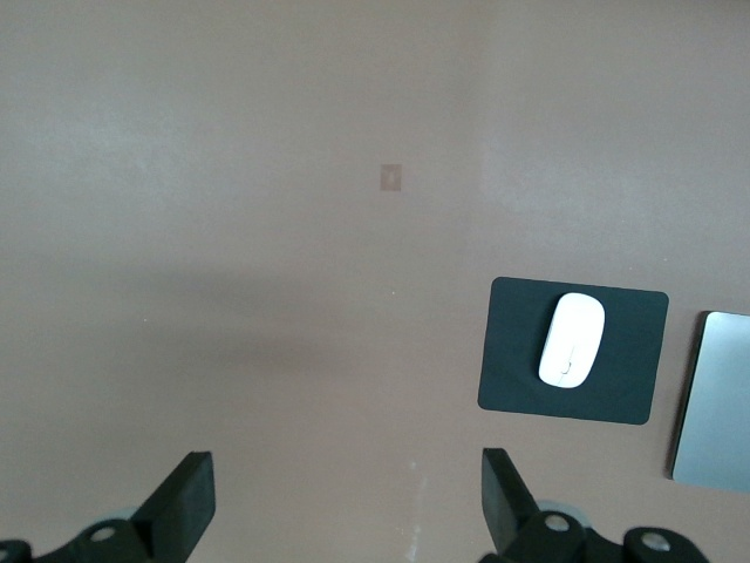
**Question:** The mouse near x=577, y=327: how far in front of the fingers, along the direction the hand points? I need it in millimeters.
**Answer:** 351 mm

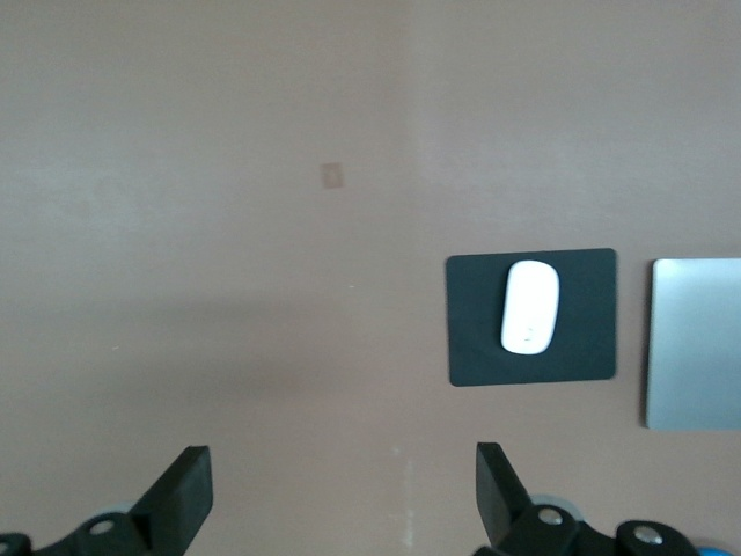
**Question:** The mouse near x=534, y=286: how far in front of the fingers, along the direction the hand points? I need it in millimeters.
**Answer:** 363 mm

